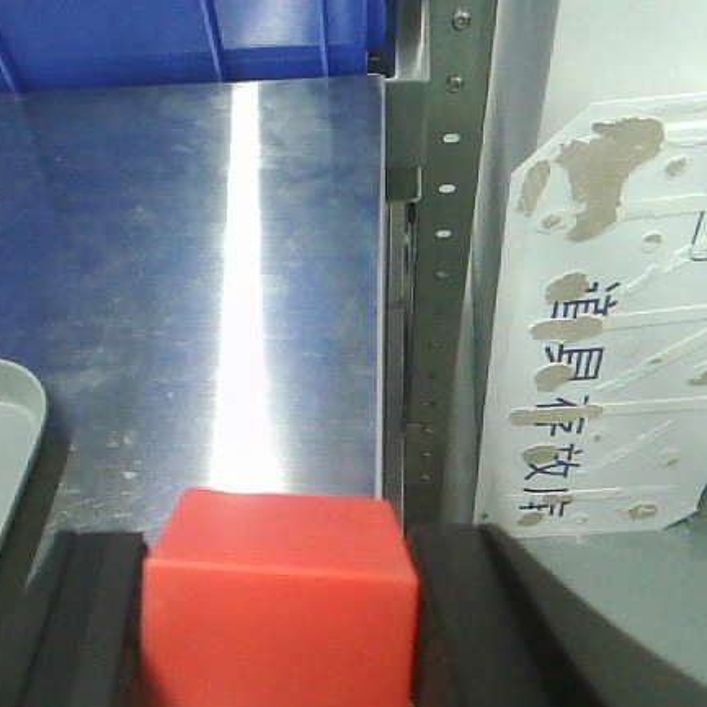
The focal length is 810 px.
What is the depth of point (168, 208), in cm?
42.6
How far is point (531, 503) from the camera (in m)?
1.095
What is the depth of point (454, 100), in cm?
64.8
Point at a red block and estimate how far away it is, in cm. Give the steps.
Location: (281, 596)
Opposite edges: (142, 636), (413, 638)
Size in the image = √((413 - 142)² + (638 - 636)²) = 271 px
True size ≈ 3.3 cm
Depth = focal length · true size / size in the image = 810 · 3.3 / 271 = 9.9 cm
